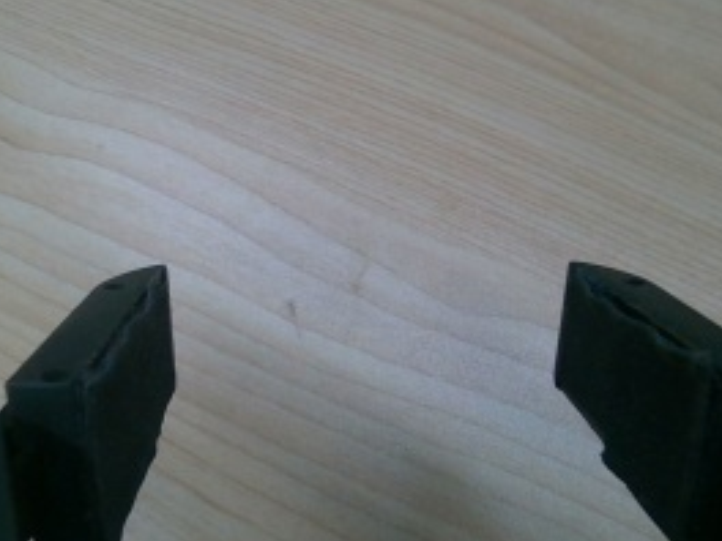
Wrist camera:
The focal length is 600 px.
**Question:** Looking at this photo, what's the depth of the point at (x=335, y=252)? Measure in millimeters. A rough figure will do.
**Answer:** about 156 mm

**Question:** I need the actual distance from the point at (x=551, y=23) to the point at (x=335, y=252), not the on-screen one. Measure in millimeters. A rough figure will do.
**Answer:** about 118 mm

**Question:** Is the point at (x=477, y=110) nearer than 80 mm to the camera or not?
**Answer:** no

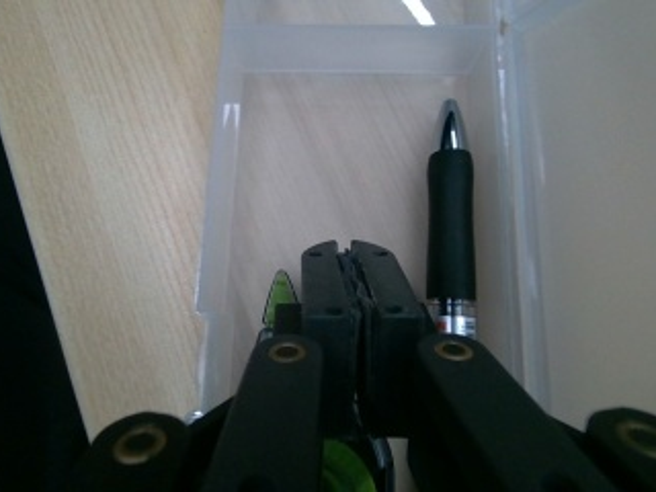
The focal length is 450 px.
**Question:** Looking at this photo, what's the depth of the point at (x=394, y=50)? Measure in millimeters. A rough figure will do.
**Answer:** about 134 mm

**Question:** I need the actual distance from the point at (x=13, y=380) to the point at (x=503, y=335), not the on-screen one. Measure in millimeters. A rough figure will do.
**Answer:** about 177 mm

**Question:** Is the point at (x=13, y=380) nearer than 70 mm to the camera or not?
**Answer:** no

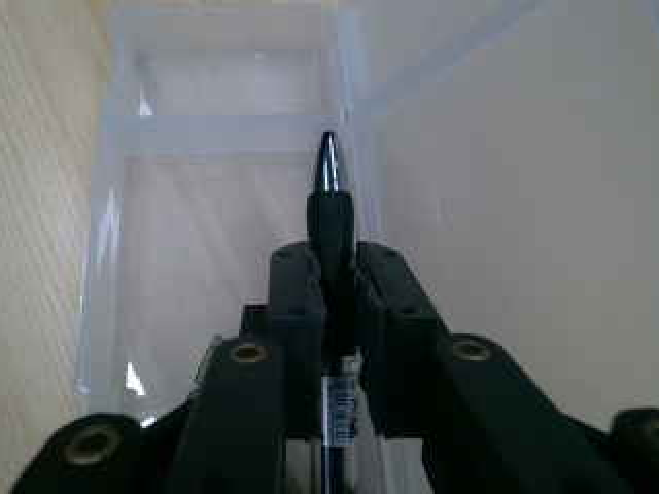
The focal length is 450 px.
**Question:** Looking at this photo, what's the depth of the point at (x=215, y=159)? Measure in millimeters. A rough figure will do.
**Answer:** about 144 mm

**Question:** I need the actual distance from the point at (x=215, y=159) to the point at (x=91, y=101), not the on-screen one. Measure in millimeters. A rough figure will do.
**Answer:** about 48 mm

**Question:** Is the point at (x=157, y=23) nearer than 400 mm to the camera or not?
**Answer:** yes

